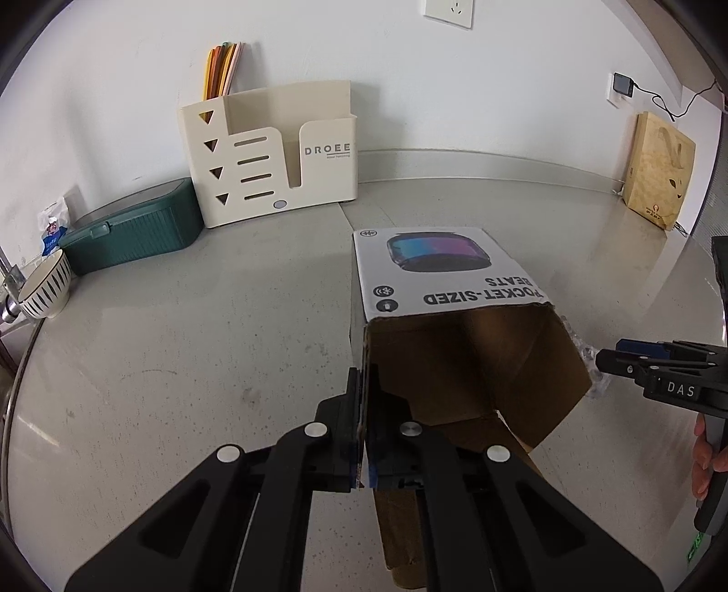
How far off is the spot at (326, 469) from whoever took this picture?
0.062 m.
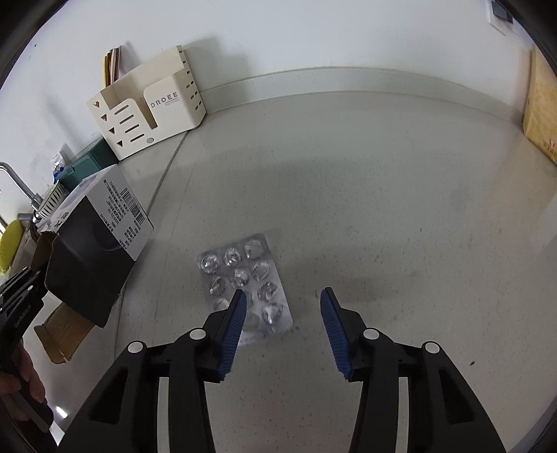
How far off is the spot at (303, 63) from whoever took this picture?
0.297 m.
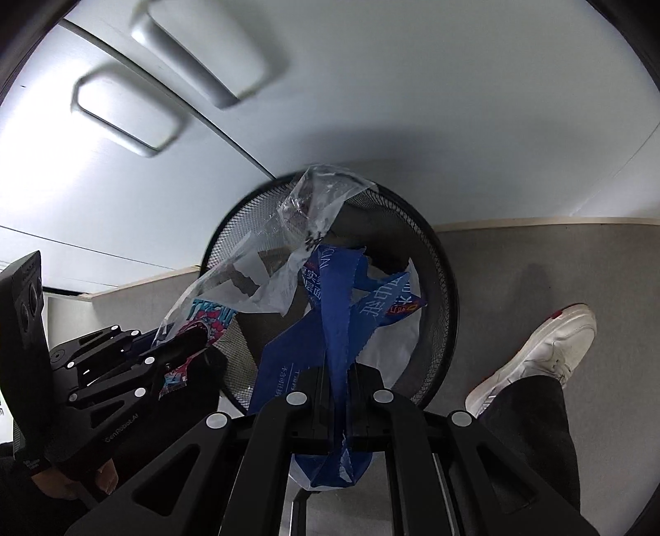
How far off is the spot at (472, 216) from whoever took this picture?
0.318 m.
